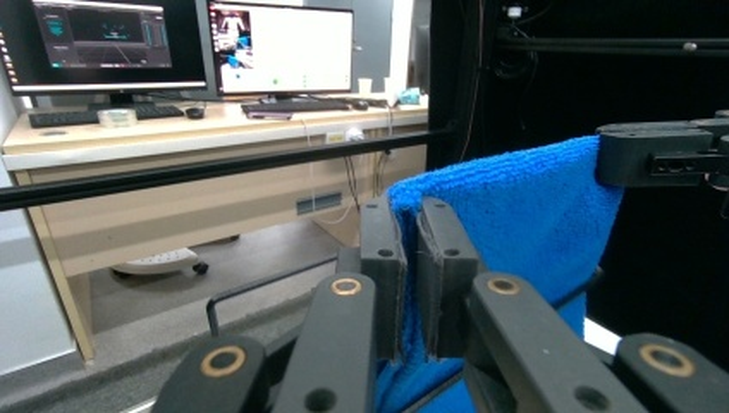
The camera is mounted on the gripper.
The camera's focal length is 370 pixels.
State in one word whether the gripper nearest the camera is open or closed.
Closed
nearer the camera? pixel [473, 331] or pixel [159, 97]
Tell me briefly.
Pixel [473, 331], by the look of it.
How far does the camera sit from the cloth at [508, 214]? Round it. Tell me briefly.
That's 15 centimeters.
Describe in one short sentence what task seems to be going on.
Two robot grippers seem to be handling a blue cloth, perhaps to fold or hang it.
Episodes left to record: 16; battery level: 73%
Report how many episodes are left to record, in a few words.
16 episodes
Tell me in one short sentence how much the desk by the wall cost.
I can't tell the desk's price from a photo.
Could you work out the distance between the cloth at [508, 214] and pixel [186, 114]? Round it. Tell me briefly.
Roughly 143 centimeters.
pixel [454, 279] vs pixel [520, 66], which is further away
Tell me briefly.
Pixel [520, 66], I'd say.
